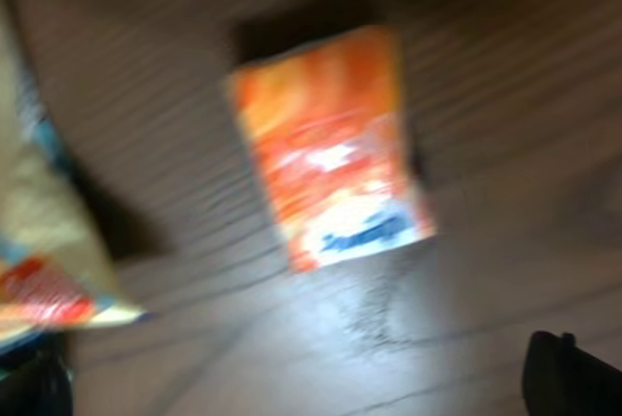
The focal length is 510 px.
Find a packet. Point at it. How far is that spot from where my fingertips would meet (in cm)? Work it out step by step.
Where the fingertips would meet: at (282, 389), depth ≈ 9.5 cm
Packet: at (316, 97), depth ≈ 15.5 cm
Ahead = object depth - fingertip depth = 15.5 - 9.5 = 6.0 cm
Right of the fingertips ≈ 1.0 cm
Down from the fingertips ≈ -6.7 cm
Distance = √(ahead² + right² + down²) = √(6.0² + 1.0² + (-6.7)²) = 9.0 cm
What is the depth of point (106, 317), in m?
0.171
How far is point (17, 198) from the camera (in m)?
0.169
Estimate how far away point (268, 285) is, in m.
0.209
